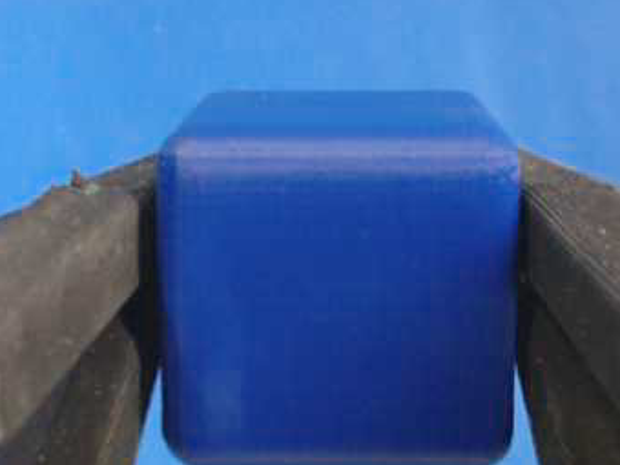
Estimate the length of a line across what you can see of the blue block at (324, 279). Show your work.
True span: about 4.0 cm
Edges: (161, 279), (513, 279)
Apparent span = 513 - 161 = 352 px
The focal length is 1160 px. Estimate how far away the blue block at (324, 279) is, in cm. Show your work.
Depth = focal length * true span / apparent span = 1160 * 4.0 / 352 = 13.2 cm
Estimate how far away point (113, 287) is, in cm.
12.8
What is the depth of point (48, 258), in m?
0.113
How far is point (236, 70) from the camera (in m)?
0.311
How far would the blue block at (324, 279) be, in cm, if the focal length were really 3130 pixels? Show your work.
Depth = focal length * true span / apparent span = 3130 * 4.0 / 352 = 35.6 cm
